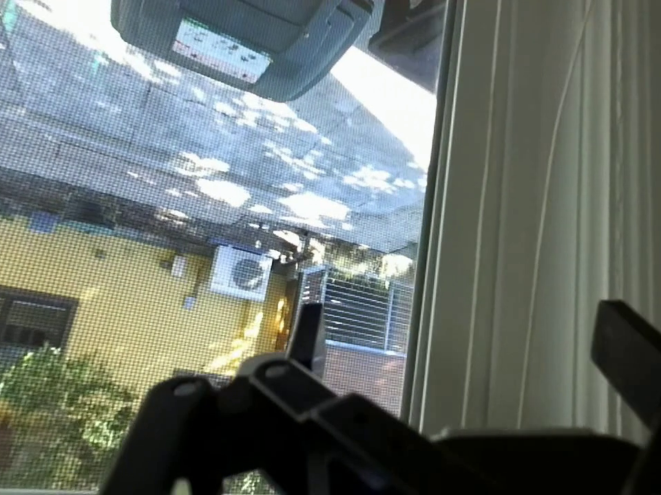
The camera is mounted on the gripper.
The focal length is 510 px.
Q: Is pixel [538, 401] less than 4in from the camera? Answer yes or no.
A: no
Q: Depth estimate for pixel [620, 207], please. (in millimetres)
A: about 238mm
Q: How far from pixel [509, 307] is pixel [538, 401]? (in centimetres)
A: about 4.6cm
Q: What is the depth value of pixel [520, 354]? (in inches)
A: about 9.4in
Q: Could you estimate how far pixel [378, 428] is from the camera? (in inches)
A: about 3.5in
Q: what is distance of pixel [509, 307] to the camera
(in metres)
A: about 0.246m
